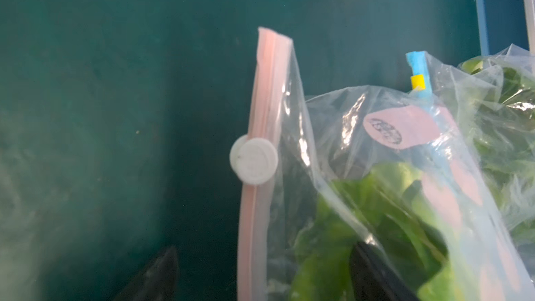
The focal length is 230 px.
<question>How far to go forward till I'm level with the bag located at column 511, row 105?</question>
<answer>Roughly 6.7 in.</answer>
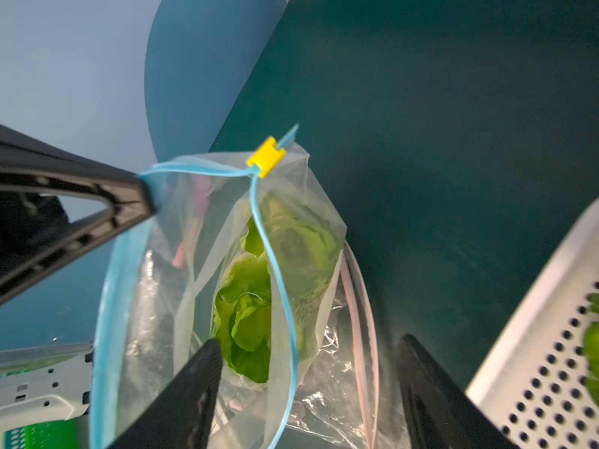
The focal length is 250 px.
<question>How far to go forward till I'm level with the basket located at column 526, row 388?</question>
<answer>Roughly 2.9 in.</answer>
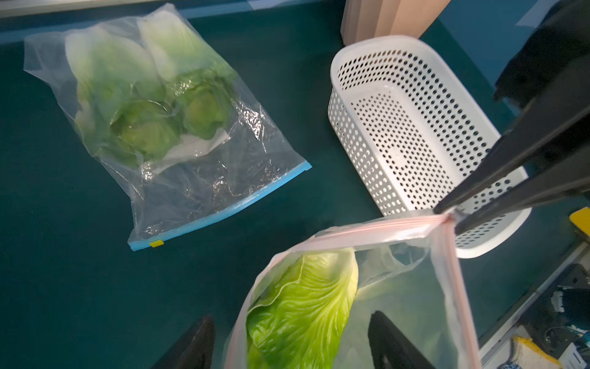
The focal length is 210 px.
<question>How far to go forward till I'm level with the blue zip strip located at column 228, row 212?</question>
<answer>Roughly 6.7 in.</answer>
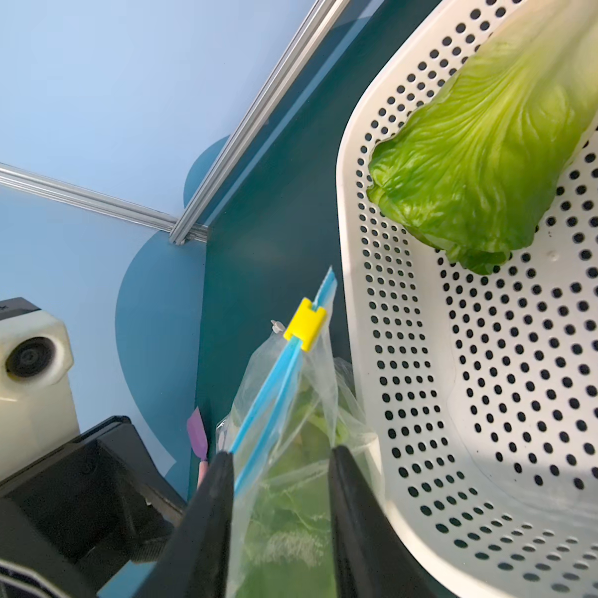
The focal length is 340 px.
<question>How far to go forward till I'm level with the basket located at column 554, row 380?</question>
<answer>Roughly 4.4 in.</answer>
